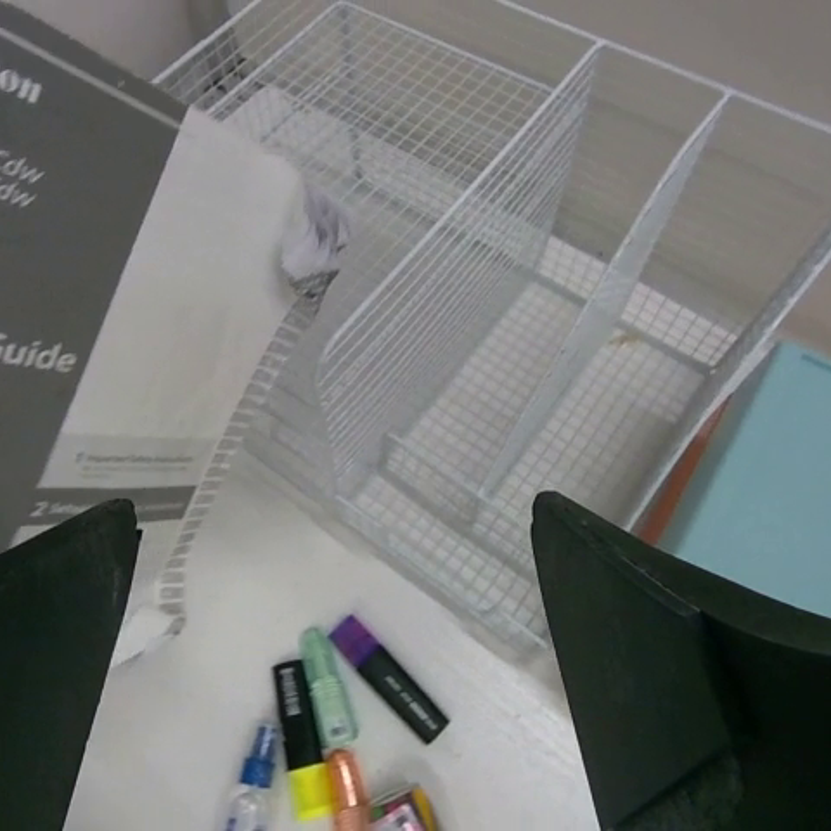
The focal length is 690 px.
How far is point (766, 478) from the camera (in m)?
0.407
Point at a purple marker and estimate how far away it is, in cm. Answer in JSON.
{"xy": [355, 641], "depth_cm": 50.8}
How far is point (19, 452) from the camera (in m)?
0.247
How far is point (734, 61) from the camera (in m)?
0.465
